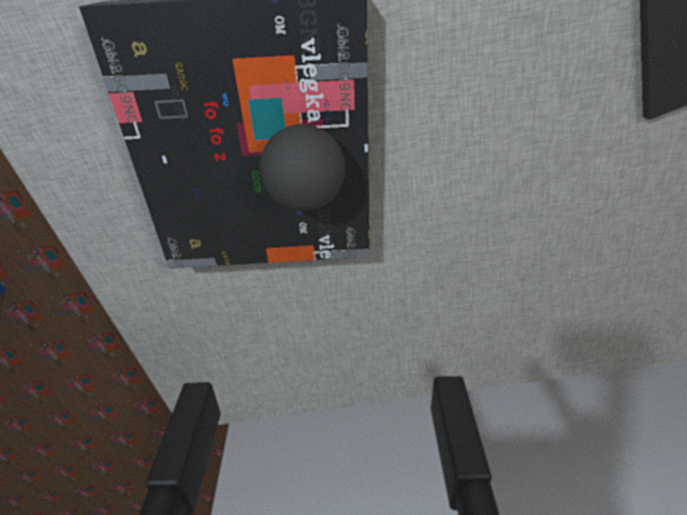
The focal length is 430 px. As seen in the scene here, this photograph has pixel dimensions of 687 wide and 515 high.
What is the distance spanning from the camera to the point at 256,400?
524 mm

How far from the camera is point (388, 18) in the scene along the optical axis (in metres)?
0.296

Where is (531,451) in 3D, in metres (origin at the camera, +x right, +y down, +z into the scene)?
(0.268, 0.275, 0.617)

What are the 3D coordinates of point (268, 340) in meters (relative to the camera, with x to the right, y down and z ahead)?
(-0.080, 0.089, 0.467)

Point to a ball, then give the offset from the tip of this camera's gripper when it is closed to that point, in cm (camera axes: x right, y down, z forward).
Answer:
[302, 166], offset (-1.9, -9.6, 13.2)

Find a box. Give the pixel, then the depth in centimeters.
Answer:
(222, 115), 29.5 centimeters

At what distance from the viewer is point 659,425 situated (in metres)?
0.617

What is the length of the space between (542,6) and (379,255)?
0.747ft

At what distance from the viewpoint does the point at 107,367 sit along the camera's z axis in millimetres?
1778

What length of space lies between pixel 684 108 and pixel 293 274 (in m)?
0.350

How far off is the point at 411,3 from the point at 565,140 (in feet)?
0.539

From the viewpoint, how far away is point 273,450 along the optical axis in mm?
685

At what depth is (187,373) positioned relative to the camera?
1.615ft

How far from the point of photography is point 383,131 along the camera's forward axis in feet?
1.118

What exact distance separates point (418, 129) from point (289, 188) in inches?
5.18

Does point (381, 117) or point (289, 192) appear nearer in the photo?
point (289, 192)

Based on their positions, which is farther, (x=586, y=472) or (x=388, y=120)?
(x=586, y=472)

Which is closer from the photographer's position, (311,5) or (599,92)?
(311,5)

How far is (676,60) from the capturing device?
0.310m
